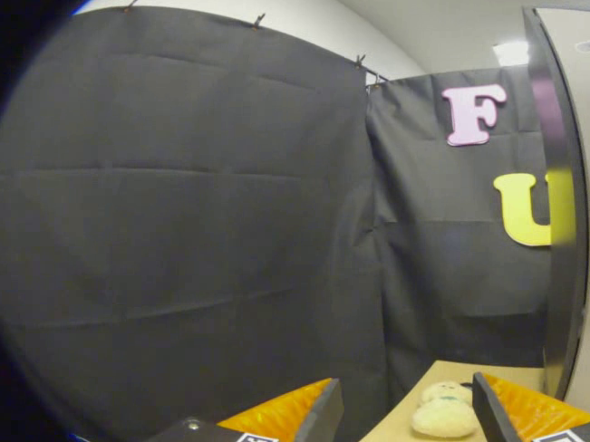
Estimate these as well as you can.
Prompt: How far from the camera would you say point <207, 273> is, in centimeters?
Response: 80.1

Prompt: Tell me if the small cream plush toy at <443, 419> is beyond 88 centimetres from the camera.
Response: No.

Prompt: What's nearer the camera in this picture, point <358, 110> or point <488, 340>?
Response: point <488, 340>

